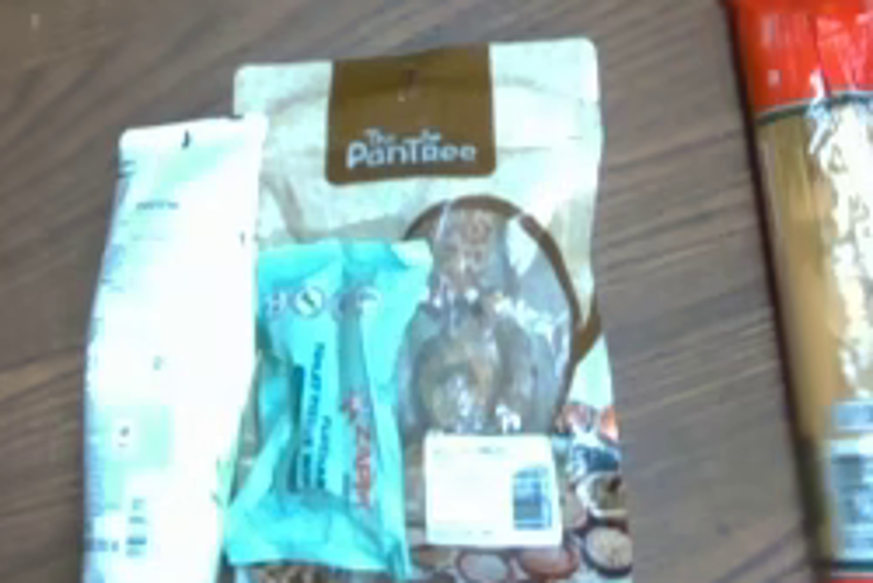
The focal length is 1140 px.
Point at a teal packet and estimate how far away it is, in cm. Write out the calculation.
Pixel: (316, 511)
Edges: (317, 565), (339, 241)
Span in the image = sqrt((339 - 317)**2 + (565 - 241)**2) = 325 px
Real span ~ 12.3 cm
Distance = focal length * real span / span in the image = 1140 * 12.3 / 325 = 43.1 cm
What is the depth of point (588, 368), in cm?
43.9
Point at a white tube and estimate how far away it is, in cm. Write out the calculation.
Pixel: (169, 329)
Edges: (85, 390), (245, 397)
Span in the image = sqrt((245 - 85)**2 + (397 - 390)**2) = 160 px
Real span ~ 6.3 cm
Distance = focal length * real span / span in the image = 1140 * 6.3 / 160 = 44.9 cm
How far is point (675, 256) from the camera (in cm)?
48.8
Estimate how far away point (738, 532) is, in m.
0.456
